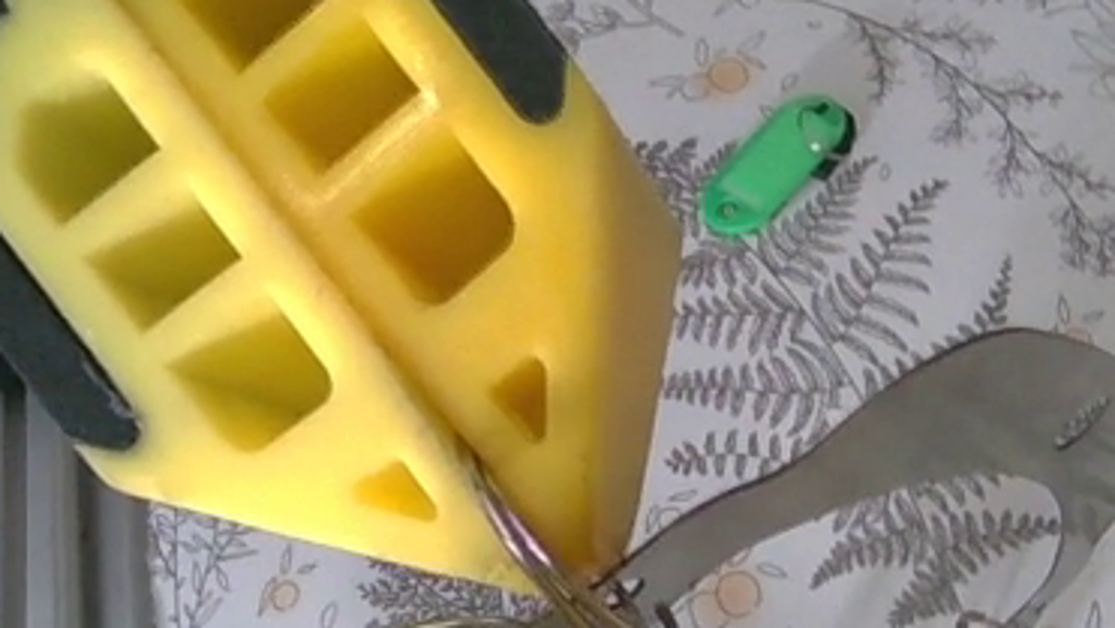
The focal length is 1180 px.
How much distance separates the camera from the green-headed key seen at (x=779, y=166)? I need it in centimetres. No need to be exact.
About 32 centimetres
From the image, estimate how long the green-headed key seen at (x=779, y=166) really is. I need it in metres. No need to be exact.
About 0.05 metres
